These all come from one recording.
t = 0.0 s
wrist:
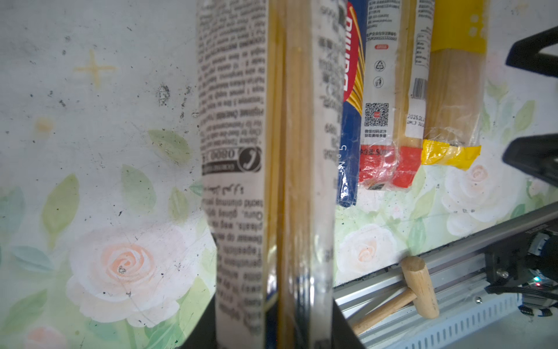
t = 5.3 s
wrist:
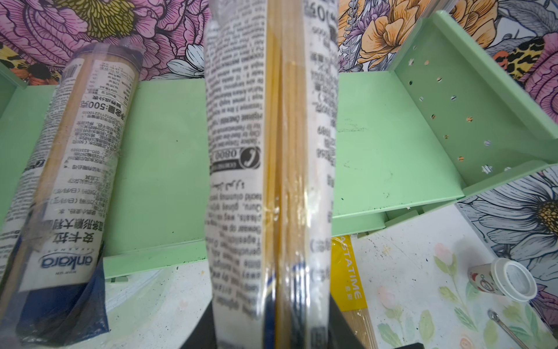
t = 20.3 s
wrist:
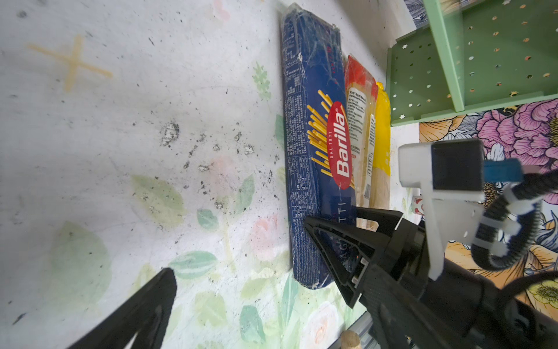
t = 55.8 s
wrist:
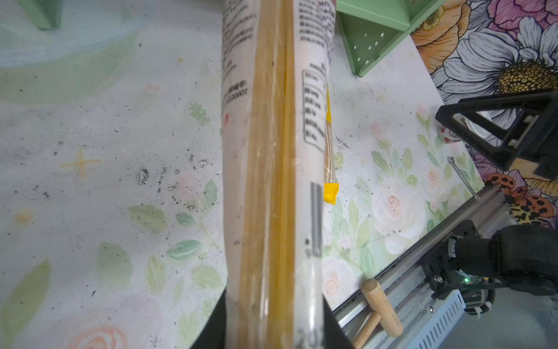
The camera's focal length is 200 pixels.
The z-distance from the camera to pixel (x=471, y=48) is 20.7 in.
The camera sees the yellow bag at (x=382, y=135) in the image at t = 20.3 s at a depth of 13.4 in.
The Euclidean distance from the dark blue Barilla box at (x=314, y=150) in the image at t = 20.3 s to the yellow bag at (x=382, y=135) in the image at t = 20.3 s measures 8.1 in.
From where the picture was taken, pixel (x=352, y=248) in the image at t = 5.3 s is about 17.1 in away.
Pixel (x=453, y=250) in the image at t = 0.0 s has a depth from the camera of 11.1 in.
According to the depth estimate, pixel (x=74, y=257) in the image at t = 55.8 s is 7.7 in from the camera.
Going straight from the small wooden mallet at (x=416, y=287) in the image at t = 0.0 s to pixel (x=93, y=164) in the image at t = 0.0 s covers 15.2 in.
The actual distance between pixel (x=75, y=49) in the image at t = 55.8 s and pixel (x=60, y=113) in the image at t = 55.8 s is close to 3.3 in.
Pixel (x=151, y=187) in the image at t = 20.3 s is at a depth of 5.3 in.
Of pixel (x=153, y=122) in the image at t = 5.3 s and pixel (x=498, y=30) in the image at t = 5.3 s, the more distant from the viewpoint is pixel (x=498, y=30) in the image at t = 5.3 s.
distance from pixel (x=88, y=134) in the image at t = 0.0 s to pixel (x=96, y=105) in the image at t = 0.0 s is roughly 1.1 in
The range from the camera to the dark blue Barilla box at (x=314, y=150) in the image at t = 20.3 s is 7.9 in.
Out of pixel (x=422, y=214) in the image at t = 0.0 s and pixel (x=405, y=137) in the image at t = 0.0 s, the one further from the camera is pixel (x=422, y=214) in the image at t = 0.0 s.
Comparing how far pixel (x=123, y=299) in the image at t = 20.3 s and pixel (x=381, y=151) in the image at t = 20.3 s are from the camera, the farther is pixel (x=381, y=151) in the image at t = 20.3 s.
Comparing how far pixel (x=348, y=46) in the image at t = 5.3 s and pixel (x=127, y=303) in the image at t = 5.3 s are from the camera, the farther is pixel (x=348, y=46) in the image at t = 5.3 s.
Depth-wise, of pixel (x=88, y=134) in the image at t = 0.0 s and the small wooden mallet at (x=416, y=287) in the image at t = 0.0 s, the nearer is pixel (x=88, y=134) in the image at t = 0.0 s.
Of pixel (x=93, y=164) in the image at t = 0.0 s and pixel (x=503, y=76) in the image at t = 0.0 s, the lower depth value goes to pixel (x=93, y=164) in the image at t = 0.0 s.
